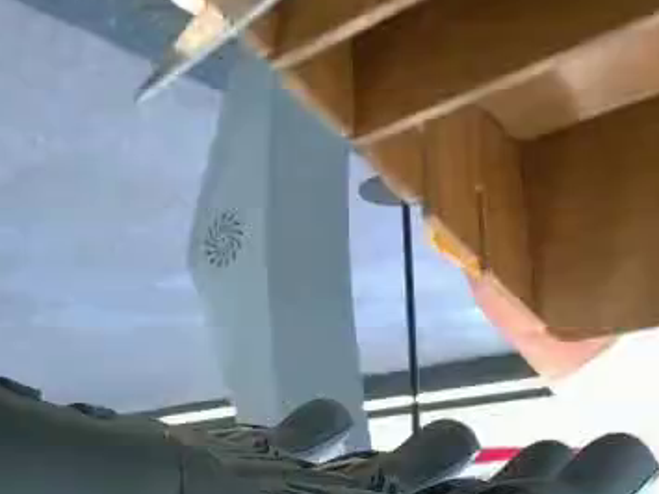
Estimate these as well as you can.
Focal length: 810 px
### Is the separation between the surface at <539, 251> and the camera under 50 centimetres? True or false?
True

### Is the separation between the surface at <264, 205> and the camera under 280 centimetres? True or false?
True

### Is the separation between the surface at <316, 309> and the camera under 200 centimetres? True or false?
True

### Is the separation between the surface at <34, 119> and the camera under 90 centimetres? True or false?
False

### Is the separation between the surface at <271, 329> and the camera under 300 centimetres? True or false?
True

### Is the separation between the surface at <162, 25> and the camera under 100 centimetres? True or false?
False

